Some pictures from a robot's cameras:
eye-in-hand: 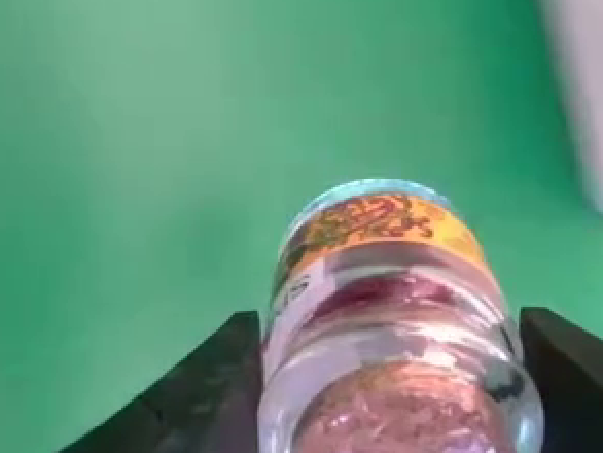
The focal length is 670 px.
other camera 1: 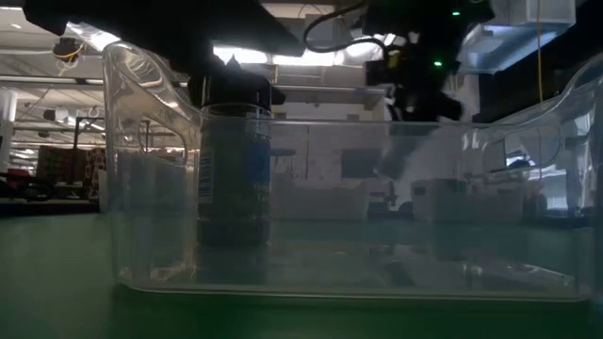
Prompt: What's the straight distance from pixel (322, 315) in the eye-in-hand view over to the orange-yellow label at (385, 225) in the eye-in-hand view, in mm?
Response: 20 mm.

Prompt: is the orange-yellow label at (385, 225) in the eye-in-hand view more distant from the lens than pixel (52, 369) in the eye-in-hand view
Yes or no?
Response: No.

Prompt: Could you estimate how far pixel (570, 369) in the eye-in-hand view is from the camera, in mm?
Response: 83 mm.

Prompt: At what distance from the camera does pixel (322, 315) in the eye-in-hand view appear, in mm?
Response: 88 mm.

